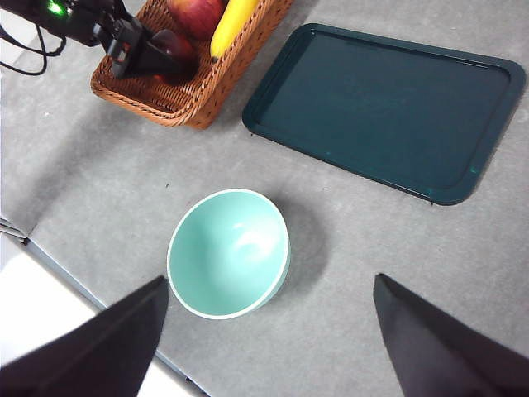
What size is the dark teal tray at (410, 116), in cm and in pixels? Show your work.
Real span ≈ 26.6 cm
Edges: (277, 58), (496, 141)
Apparent span = √((496 - 277)² + (141 - 58)²) = 234 px
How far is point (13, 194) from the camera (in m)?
0.557
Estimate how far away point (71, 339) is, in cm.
8.3
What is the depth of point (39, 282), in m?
0.475
